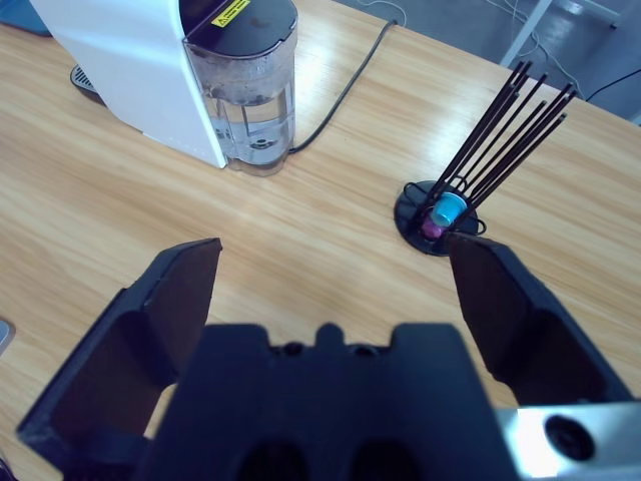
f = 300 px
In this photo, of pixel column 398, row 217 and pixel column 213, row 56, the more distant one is pixel column 398, row 217.
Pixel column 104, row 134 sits 40.0cm from the camera.
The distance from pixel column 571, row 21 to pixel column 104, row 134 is 303.6cm.
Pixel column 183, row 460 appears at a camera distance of 3.9cm.
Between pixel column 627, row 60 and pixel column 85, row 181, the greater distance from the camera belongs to pixel column 627, row 60.
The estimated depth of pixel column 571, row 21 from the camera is 204.5cm.
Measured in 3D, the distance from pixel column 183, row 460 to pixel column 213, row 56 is 28.7cm.
